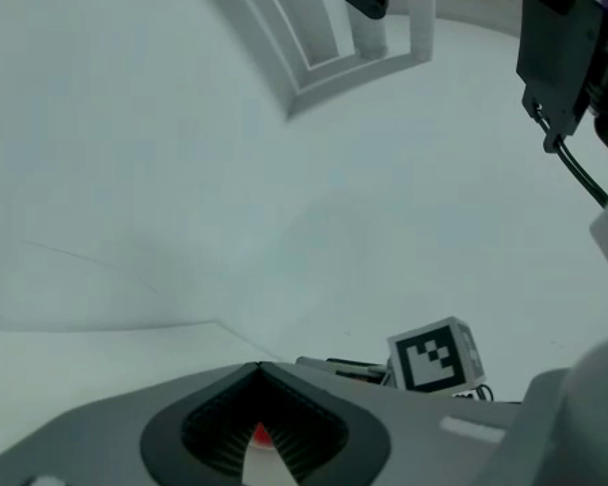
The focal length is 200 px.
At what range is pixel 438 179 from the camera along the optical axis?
56.5 cm

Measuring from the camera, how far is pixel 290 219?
0.678 meters

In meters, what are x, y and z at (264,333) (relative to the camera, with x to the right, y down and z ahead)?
(-0.123, 0.299, 0.621)

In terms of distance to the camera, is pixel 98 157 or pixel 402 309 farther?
pixel 402 309

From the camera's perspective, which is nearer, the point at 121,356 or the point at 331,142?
the point at 121,356

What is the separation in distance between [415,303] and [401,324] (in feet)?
0.218

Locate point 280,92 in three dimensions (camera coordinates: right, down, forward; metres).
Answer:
(-0.065, -0.567, 0.691)

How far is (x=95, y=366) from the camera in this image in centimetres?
19.2

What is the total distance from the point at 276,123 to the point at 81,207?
0.681m

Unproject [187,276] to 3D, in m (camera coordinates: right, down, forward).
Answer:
(-0.322, 0.090, 0.502)

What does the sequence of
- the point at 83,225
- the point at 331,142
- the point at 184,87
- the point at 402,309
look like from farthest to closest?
the point at 331,142, the point at 402,309, the point at 184,87, the point at 83,225

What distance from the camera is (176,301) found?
48.1cm

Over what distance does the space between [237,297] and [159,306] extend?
278mm

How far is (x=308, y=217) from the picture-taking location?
2.177 ft

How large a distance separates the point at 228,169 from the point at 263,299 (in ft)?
1.388

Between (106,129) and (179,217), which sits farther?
(179,217)

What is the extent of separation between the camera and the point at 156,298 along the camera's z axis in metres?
0.418

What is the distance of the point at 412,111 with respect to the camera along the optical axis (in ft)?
2.080

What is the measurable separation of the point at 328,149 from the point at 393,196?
10.61 inches

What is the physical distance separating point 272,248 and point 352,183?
328 millimetres

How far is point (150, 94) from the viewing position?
0.958ft

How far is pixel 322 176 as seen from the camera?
26.51 inches

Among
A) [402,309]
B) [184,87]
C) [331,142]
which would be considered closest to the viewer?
[184,87]
